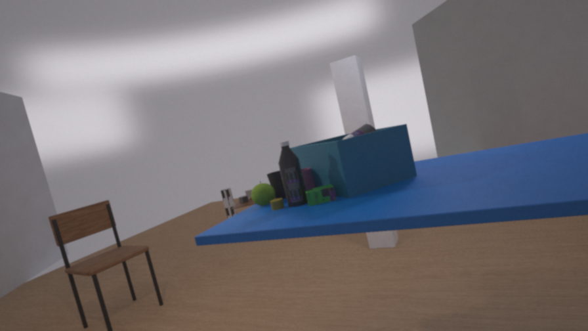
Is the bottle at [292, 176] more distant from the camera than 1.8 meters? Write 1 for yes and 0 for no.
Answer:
0
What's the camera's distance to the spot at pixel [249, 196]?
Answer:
1.40 meters
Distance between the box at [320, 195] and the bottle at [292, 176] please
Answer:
0.10 meters
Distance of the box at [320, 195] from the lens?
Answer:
1.00 meters
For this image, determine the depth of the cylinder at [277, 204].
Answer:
1.06 meters
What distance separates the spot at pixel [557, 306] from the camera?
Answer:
1.52 meters
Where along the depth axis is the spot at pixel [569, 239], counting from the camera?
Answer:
2.10 meters
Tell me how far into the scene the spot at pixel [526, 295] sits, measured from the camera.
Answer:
1.64 meters
